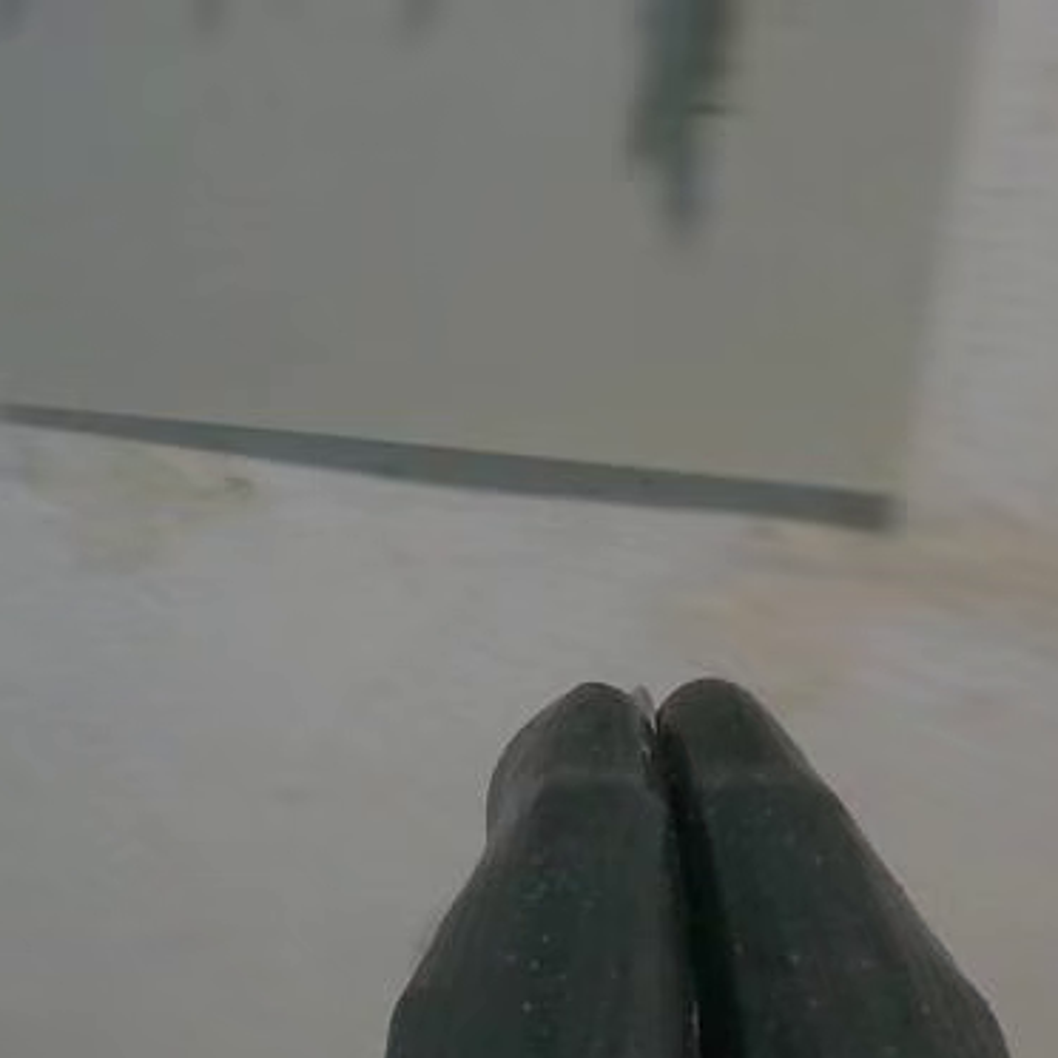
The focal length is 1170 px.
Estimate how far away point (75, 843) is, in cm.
45.4
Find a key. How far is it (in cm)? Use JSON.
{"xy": [681, 100], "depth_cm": 30.1}
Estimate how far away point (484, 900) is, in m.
0.069
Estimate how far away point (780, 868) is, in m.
0.069
